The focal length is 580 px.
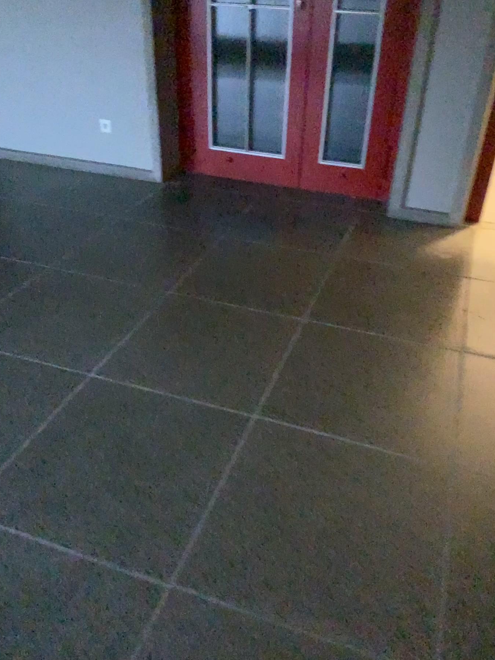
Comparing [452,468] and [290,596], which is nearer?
[290,596]

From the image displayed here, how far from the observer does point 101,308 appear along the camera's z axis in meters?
2.65

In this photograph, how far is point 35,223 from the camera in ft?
11.2

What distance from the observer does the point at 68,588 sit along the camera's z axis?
1.51 metres

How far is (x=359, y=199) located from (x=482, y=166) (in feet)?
2.51

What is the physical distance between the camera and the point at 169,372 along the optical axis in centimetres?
227

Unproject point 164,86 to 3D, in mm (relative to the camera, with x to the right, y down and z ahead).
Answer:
(-550, -1606, 3831)

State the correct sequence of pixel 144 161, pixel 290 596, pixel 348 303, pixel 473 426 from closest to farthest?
pixel 290 596, pixel 473 426, pixel 348 303, pixel 144 161

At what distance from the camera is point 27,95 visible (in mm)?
4085

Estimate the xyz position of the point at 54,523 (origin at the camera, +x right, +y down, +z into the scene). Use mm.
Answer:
(-555, 555, 1678)

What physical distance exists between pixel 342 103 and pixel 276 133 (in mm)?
479

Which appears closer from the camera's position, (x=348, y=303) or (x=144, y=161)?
(x=348, y=303)

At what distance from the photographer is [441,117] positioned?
3246 mm

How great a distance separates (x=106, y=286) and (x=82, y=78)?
1.85 meters

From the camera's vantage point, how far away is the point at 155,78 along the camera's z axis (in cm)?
373

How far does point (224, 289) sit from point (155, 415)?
0.92m

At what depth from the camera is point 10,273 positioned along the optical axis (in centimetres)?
290

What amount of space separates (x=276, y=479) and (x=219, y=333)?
0.83 meters

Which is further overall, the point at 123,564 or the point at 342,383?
the point at 342,383

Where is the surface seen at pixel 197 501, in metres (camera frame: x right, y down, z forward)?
(-0.15, 0.51, 1.75)

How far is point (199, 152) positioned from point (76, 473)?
2839mm

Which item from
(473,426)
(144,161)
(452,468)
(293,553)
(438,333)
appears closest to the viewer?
(293,553)

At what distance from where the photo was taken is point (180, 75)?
388cm
